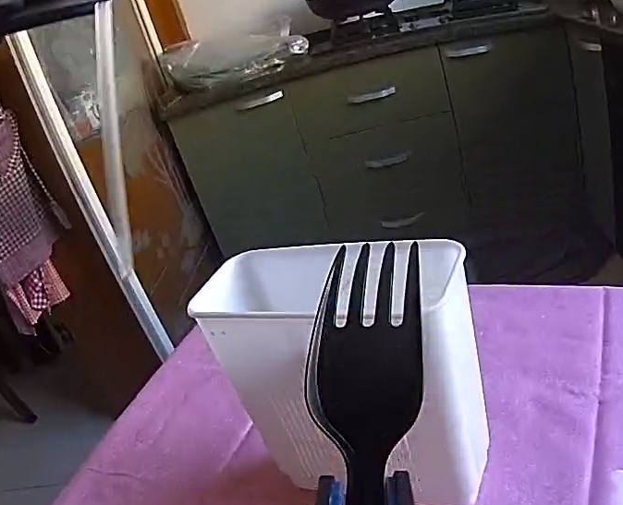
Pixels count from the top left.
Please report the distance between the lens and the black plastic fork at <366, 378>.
0.12 m
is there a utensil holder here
yes
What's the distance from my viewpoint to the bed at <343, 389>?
no bed in view
